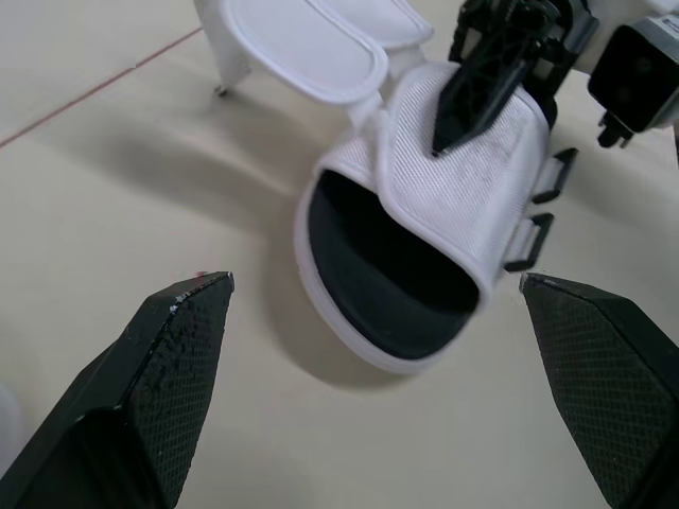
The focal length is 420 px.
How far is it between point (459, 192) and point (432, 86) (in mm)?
55

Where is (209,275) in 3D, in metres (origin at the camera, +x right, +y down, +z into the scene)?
(-0.031, 0.005, 0.098)

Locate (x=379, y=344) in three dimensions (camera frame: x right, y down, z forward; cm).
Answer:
(1.6, 3.7, 17.3)

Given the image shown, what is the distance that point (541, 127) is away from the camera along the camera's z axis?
202mm

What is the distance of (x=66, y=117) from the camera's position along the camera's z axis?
0.234 m

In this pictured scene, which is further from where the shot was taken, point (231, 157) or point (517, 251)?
point (231, 157)

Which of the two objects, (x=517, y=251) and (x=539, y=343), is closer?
(x=539, y=343)

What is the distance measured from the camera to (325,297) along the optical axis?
179mm

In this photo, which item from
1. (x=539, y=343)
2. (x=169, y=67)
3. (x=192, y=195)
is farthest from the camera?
(x=169, y=67)

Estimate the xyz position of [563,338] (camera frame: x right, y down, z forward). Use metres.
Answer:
(0.045, 0.017, 0.084)

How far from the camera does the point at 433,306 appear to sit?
181mm

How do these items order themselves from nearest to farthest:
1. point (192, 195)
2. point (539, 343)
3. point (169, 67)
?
point (539, 343) < point (192, 195) < point (169, 67)

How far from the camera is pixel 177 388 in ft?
0.225

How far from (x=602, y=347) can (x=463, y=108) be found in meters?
0.138

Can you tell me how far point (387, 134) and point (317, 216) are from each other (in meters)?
0.048

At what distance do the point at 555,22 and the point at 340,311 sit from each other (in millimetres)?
163

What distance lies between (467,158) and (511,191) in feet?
0.085

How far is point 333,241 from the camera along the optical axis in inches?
7.35

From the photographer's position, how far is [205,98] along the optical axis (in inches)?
10.58

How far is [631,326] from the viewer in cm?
6.8

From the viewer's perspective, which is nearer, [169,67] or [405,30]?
[405,30]

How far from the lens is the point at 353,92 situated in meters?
0.175

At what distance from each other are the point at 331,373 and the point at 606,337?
4.78 inches
